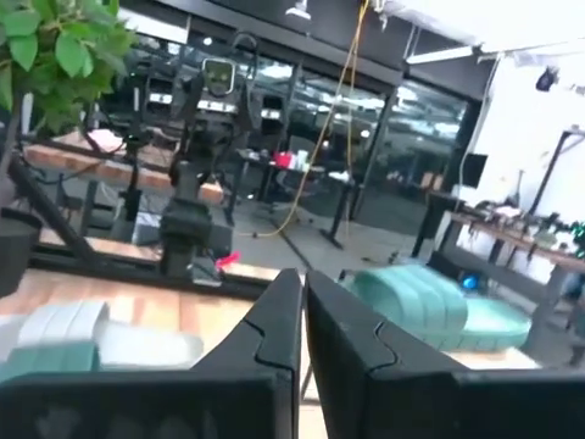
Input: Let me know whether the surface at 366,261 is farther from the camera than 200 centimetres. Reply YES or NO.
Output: YES
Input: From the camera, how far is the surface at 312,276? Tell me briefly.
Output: Looks like 10 centimetres.
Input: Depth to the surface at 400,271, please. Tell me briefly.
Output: Depth: 43 centimetres.
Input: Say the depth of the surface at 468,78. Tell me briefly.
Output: The camera is 494 centimetres from the surface at 468,78.
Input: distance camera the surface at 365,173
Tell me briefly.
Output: Estimated at 508 centimetres.
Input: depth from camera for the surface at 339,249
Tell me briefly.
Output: Looks like 466 centimetres.
